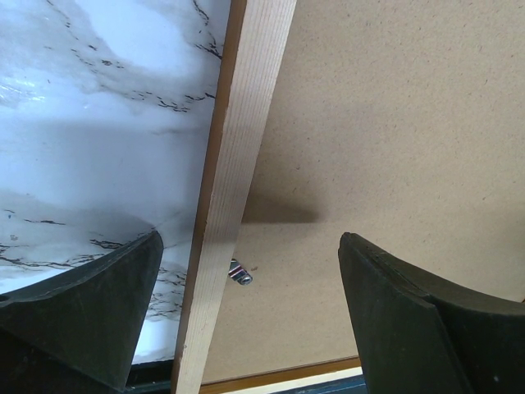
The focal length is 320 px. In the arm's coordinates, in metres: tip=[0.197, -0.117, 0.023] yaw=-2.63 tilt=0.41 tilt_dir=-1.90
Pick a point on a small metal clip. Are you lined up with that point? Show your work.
Small metal clip: at (238, 272)
Where the gripper would land: (246, 231)
Error right in the image: about -0.006 m
Error up in the image: about -0.024 m
Image right, in the arm's axes = (cos(yaw), sin(yaw)) = (cos(-2.63), sin(-2.63)) = (-0.872, -0.490)
Image up, in the arm's axes = (-sin(yaw), cos(yaw)) = (0.490, -0.872)
Move = error right * image right + error up * image up = -0.006 * (-0.872, -0.490) + (-0.024) * (0.490, -0.872) = (-0.007, 0.024) m
Target = tip + move = (0.197, -0.117) + (-0.007, 0.024) = (0.190, -0.093) m
Length of the move = sqrt((-0.007)^2 + 0.024^2) = 0.025 m
Lined up (within 0.02 m)? 0.025 >= 0.02, so no
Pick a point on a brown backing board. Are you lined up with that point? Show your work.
Brown backing board: at (394, 139)
Where the gripper would land: (246, 231)
Error right in the image: about 0.073 m
Error up in the image: about 0.038 m
Image right, in the arm's axes = (cos(yaw), sin(yaw)) = (cos(-2.63), sin(-2.63)) = (-0.872, -0.490)
Image up, in the arm's axes = (-sin(yaw), cos(yaw)) = (0.490, -0.872)
Move = error right * image right + error up * image up = 0.073 * (-0.872, -0.490) + 0.038 * (0.490, -0.872) = (-0.045, -0.069) m
Target = tip + move = (0.197, -0.117) + (-0.045, -0.069) = (0.152, -0.186) m
Length of the move = sqrt((-0.045)^2 + (-0.069)^2) = 0.082 m
Lined up (within 0.02 m)? 0.082 >= 0.02, so no
